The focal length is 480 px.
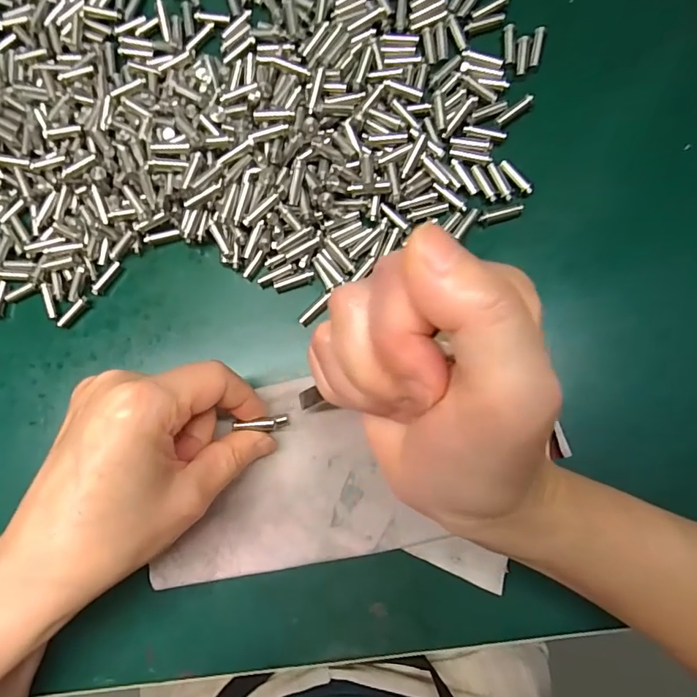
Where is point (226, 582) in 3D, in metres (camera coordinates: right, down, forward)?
(-0.059, 0.113, 0.218)

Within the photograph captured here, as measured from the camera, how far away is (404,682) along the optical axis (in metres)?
0.362

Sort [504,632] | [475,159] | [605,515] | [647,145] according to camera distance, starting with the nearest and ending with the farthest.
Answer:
[605,515] < [504,632] < [475,159] < [647,145]

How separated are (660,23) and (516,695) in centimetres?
47.0

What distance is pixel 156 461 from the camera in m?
0.165

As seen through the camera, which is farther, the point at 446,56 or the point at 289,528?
the point at 446,56

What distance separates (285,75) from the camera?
250 mm

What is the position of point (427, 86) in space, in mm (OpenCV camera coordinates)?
(39, -134, 257)

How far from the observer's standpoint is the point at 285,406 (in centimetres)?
23.2

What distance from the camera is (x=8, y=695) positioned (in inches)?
6.97

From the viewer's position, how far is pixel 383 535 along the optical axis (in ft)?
0.717

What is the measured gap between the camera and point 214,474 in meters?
0.189

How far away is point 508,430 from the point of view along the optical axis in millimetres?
119

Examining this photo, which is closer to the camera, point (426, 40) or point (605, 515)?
point (605, 515)

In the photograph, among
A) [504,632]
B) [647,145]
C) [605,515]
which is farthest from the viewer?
[647,145]

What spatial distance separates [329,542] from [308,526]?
0.012 metres

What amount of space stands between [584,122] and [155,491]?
1.428ft

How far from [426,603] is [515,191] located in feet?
0.656

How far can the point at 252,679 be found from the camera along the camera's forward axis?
0.370 m

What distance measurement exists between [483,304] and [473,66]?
0.646 ft

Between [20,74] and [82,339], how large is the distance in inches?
6.26

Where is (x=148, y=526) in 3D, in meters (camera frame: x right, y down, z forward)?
(-0.074, 0.065, 0.163)

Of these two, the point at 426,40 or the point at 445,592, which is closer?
the point at 445,592
